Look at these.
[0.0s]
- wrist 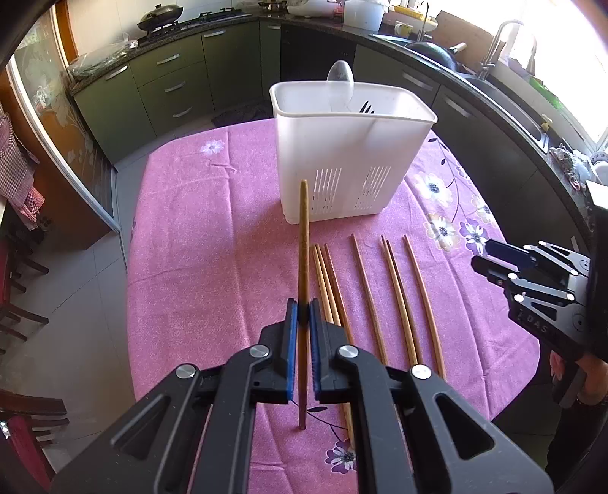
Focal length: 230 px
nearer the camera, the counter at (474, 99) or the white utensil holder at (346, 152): white utensil holder
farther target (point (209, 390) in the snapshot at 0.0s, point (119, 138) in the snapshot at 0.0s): point (119, 138) in the snapshot at 0.0s
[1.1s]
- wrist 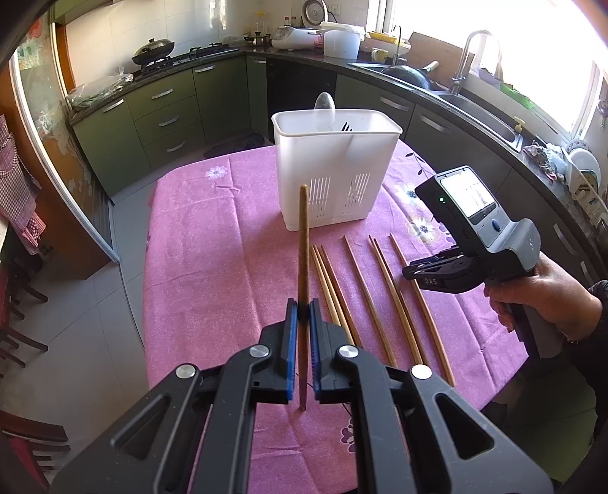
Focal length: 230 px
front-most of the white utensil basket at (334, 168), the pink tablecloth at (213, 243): white utensil basket
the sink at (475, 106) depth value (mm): 711
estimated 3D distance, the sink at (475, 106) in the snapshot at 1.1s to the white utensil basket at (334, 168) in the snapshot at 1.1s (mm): 1070
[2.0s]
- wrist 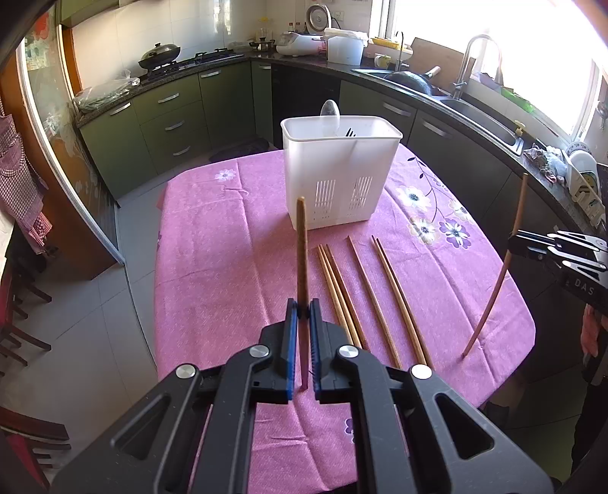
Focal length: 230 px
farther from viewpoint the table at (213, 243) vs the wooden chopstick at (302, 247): table
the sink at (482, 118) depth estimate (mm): 719
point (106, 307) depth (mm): 941
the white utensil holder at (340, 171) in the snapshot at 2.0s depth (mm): 270
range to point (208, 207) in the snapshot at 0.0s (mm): 294
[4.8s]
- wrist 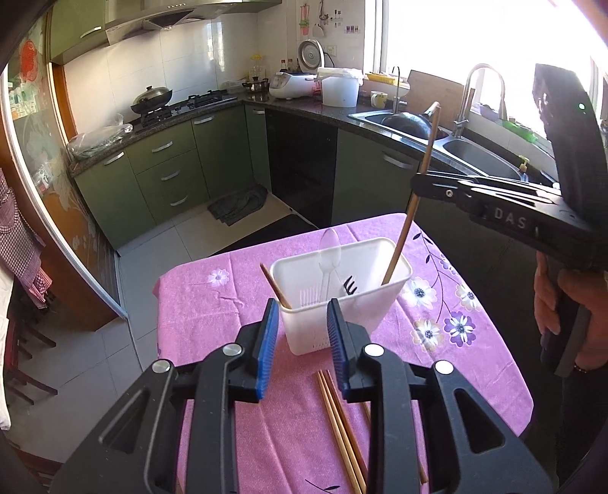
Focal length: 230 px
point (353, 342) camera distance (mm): 85
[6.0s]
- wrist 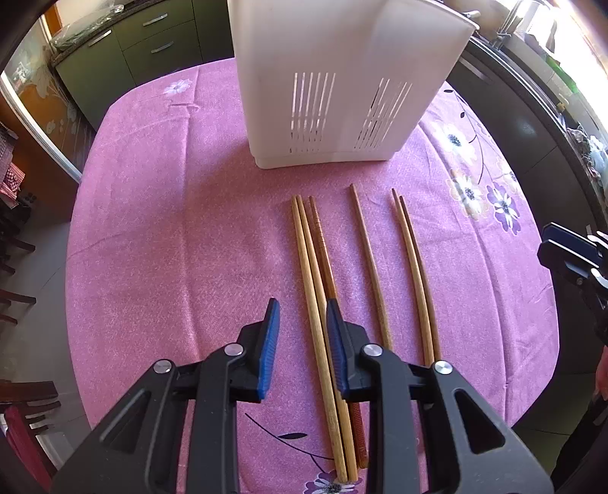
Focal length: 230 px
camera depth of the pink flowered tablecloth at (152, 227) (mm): 168
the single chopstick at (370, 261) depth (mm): 171
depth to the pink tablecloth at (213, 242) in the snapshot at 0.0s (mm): 271
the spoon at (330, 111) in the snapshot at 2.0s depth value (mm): 261
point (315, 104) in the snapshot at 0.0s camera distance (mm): 189
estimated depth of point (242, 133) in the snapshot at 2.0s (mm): 1712
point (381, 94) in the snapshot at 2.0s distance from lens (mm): 743
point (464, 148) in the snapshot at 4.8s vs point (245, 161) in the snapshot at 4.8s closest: point (464, 148) in the snapshot at 4.8s
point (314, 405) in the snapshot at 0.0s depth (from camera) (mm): 197
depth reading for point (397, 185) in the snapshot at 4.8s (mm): 823
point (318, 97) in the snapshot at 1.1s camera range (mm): 239
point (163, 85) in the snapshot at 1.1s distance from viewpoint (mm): 1011
